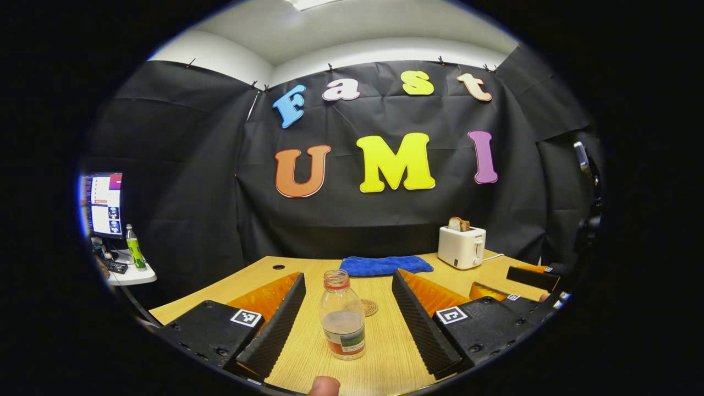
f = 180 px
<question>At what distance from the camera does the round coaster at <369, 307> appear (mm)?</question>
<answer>394 millimetres.</answer>
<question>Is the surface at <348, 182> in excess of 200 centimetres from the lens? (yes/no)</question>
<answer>No.</answer>
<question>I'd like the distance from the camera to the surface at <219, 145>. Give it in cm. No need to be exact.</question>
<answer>72 centimetres.</answer>
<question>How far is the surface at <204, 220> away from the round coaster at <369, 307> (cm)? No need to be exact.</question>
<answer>82 centimetres.</answer>
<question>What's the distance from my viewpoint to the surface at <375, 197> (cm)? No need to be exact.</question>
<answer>75 centimetres.</answer>
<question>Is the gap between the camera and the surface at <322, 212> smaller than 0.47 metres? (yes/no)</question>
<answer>No.</answer>
